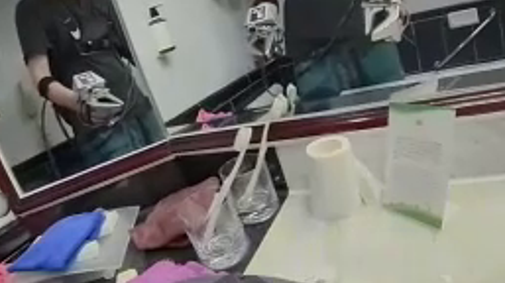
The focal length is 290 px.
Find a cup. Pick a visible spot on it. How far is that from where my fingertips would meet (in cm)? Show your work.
Where the fingertips would meet: at (228, 264), depth: about 10.7 cm
Cup: at (226, 244), depth: about 38.4 cm
Ahead = object depth - fingertip depth = 38.4 - 10.7 = 27.7 cm
Right of the fingertips: about -1.9 cm
Down from the fingertips: about 10.9 cm
Straight-line distance = sqrt(ahead^2 + right^2 + down^2) = sqrt(27.7^2 + (-1.9)^2 + 10.9^2) = 29.8 cm
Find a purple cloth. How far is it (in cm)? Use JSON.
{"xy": [166, 274], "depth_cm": 36.3}
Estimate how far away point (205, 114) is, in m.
1.06
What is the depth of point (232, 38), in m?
1.45
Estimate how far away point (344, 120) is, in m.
0.42
